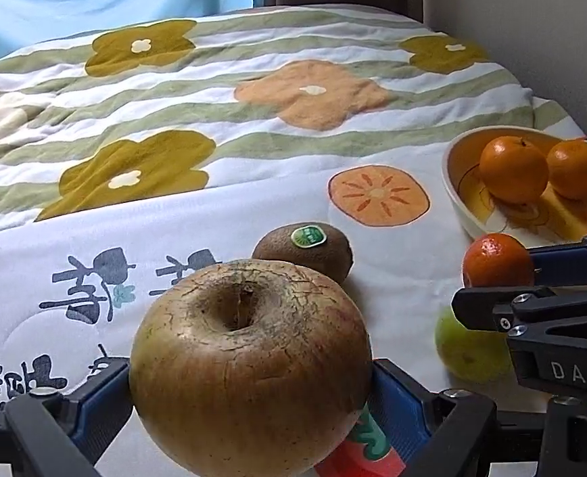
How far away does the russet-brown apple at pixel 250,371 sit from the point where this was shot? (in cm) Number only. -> 11.5
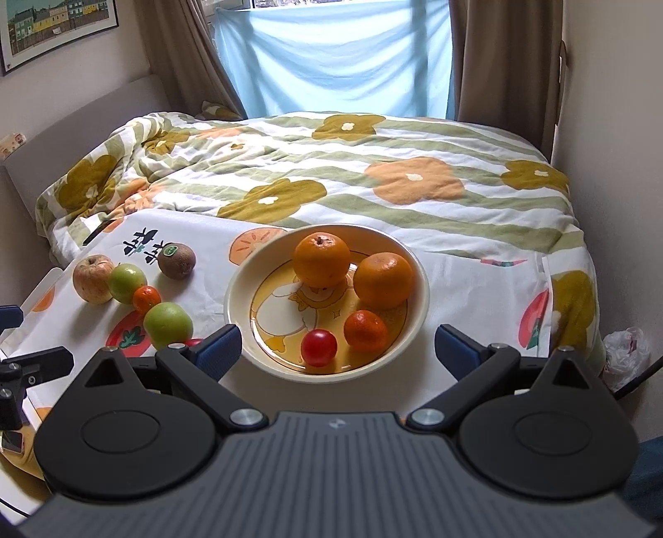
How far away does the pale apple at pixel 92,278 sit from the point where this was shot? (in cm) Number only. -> 31.5
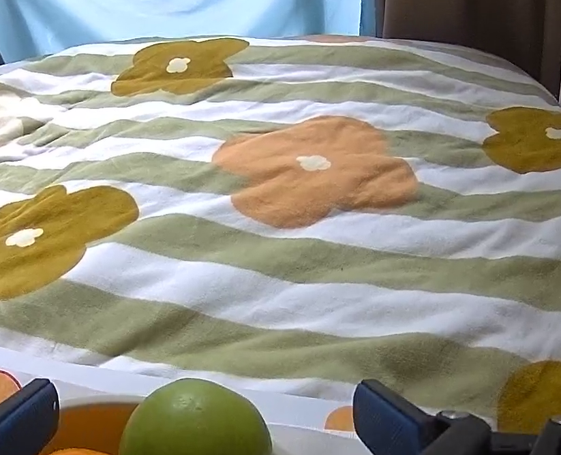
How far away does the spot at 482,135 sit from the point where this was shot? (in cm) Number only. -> 77.4
